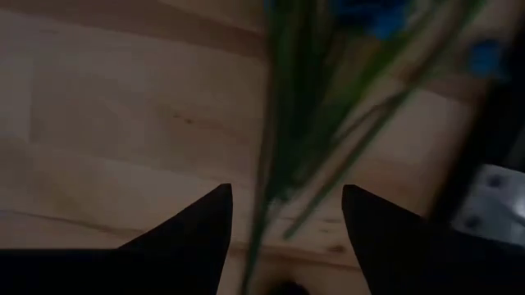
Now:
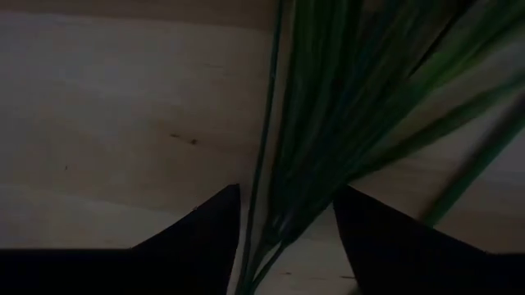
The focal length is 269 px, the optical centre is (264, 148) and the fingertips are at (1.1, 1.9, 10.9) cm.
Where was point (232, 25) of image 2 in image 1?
[223, 49]
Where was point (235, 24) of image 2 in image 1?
[225, 49]
